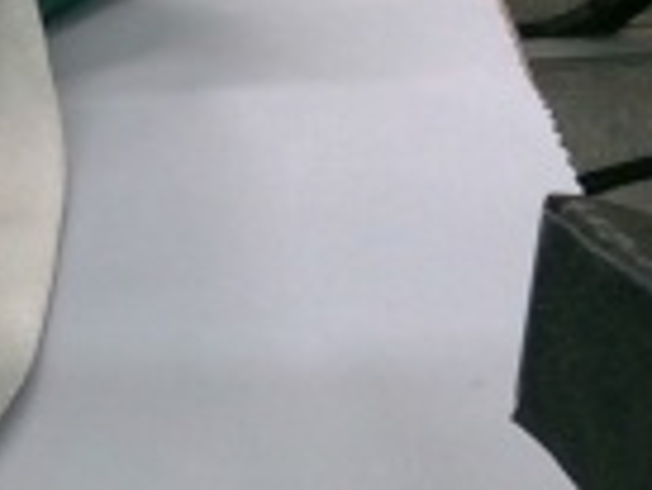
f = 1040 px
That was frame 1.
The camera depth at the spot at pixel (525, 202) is 20.2 cm.
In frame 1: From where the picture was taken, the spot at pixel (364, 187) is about 20.6 cm away.
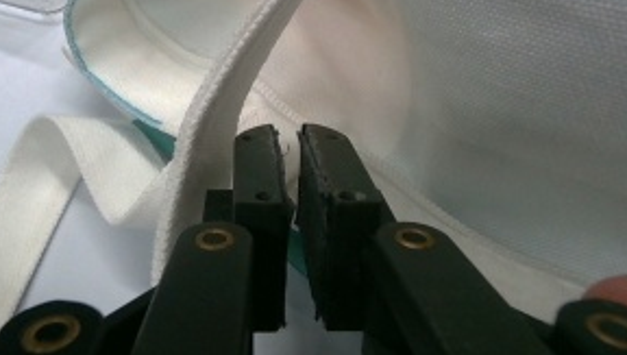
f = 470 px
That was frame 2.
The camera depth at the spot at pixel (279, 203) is 7.6 cm.
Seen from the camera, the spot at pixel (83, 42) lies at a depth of 11.9 cm.
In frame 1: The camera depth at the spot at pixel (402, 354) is 17.6 cm.
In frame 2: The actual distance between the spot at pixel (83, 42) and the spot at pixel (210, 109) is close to 6.9 cm.
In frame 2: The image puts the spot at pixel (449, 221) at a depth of 10.2 cm.
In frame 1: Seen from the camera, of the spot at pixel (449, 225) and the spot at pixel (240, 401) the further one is the spot at pixel (449, 225).
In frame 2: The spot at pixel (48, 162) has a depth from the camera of 15.7 cm.
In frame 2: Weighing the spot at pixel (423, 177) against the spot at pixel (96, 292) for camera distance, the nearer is the spot at pixel (423, 177).
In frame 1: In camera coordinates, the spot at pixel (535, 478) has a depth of 15.9 cm.
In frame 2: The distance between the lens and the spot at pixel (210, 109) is 7.3 cm.
